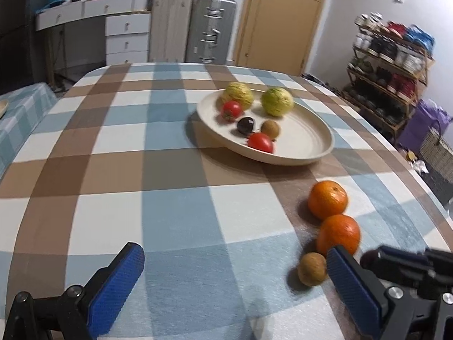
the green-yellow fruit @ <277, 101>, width approx. 4.8 cm
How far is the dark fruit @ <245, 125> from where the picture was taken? approx. 28.0 cm
